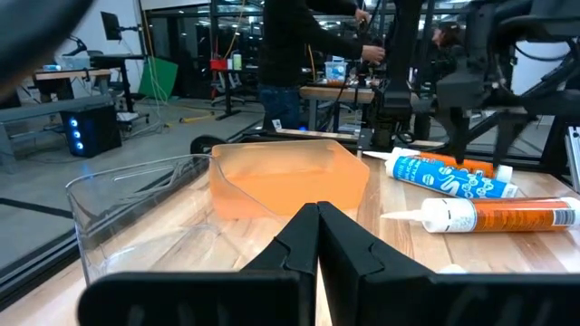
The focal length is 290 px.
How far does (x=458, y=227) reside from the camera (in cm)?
42.5

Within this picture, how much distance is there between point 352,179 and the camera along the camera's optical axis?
488 millimetres

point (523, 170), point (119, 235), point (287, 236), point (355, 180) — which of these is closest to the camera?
point (287, 236)

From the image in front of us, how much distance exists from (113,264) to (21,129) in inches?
163.59

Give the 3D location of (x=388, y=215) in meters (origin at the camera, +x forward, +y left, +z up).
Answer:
(0.468, -0.154, -0.080)

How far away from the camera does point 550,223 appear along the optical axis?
425 millimetres

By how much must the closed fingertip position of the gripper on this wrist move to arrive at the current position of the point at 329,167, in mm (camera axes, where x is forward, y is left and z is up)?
(460, -62, 17)

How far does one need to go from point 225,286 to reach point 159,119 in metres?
4.270

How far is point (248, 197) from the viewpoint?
0.457 meters

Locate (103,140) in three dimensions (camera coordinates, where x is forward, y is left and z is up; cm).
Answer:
(293.0, 189.7, 25.4)

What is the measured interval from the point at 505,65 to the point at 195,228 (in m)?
0.471

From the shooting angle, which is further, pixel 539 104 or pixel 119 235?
pixel 119 235

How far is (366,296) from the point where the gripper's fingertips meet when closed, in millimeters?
54

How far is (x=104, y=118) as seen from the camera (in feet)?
9.557

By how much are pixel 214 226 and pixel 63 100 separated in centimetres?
340.9

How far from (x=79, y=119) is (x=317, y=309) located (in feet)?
10.389

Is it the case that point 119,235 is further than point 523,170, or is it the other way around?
point 523,170

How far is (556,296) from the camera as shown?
0.035m

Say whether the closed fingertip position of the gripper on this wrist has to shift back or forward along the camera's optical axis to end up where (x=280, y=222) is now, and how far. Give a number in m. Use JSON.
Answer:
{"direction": "forward", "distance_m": 0.341}

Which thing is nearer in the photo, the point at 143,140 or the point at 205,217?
the point at 205,217

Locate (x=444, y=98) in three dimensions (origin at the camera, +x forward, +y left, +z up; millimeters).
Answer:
(393, -205, 91)

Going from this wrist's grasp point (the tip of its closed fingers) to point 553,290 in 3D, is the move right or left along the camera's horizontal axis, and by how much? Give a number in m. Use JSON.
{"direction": "right", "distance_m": 0.021}

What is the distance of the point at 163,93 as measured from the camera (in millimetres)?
4016

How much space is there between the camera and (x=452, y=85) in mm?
376

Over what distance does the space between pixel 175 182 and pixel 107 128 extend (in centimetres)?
294.5

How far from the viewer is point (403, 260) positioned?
0.209 feet

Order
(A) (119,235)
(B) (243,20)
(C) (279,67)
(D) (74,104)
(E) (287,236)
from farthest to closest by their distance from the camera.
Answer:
1. (B) (243,20)
2. (D) (74,104)
3. (C) (279,67)
4. (A) (119,235)
5. (E) (287,236)
